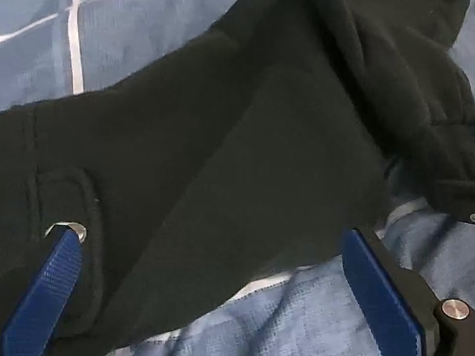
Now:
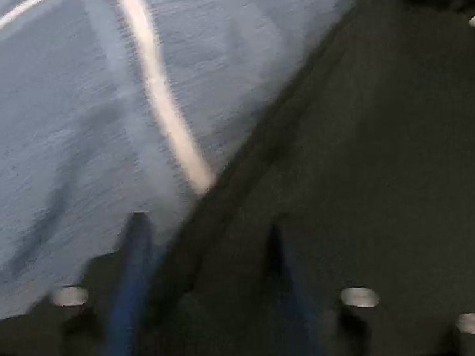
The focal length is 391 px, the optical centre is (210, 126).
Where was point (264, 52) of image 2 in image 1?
[138, 57]
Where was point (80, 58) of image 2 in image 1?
[45, 49]
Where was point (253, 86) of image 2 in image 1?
[125, 73]
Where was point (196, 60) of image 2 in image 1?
[98, 57]
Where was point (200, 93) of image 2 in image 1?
[95, 72]
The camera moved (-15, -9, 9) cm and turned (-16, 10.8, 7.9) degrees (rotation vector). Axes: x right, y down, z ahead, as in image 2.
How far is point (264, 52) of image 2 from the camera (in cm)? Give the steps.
In image 1: (138, 57)
Lens distortion: small
Corrected for the turn = (138, 57) rotated by (16, -10.8, -7.9) degrees = (28, -55)
Parallax in x = 28 - 264 = -236 px
Pixels from centre = 28 - 210 = -182 px
Depth = (focal length × move right - pixels from centre × move ahead) / parallax = (391 × (-15) - (-182) × 9) / (-236) = (-5865 - (-1638)) / (-236) = -4227 / (-236) = 17.9 cm
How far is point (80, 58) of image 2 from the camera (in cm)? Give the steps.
In image 1: (45, 49)
Lens distortion: too large to triangulate
Estimated depth ≈ 15.5 cm
